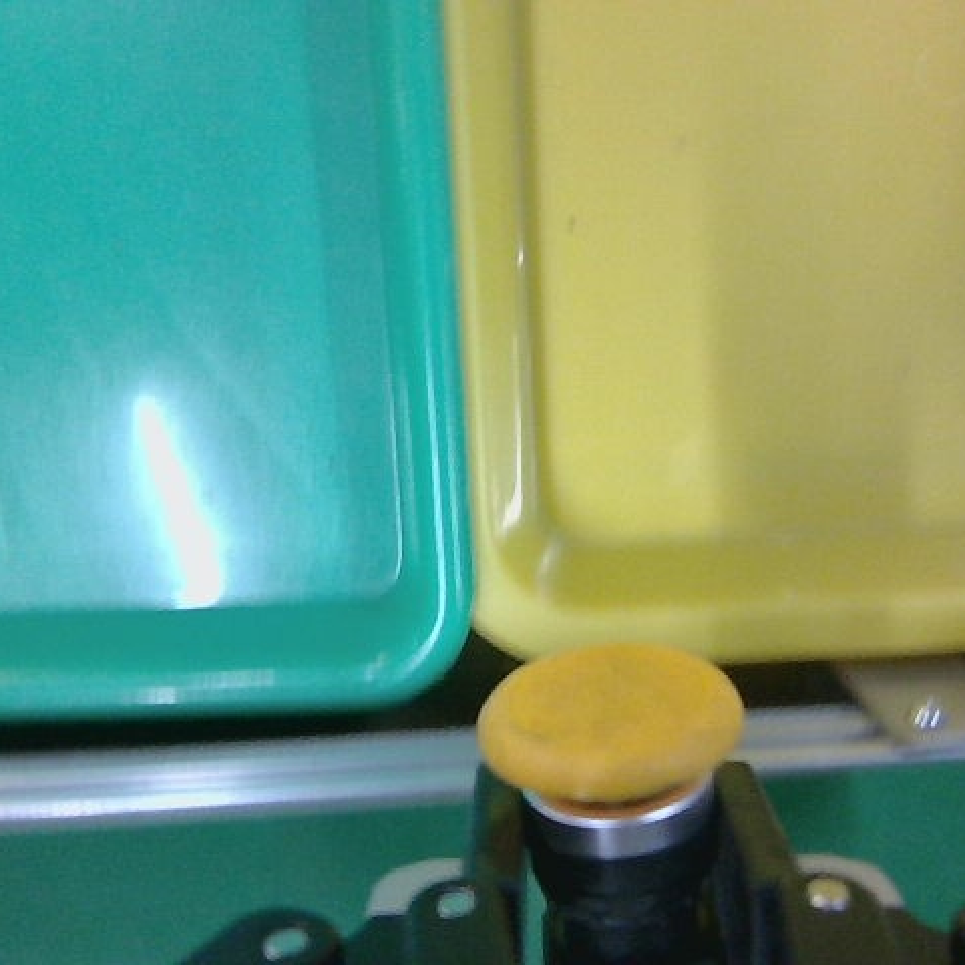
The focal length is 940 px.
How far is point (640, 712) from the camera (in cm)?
14.0
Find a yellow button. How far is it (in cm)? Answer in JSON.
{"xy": [614, 722], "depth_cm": 13.8}
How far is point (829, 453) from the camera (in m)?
0.253
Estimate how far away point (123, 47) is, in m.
0.229
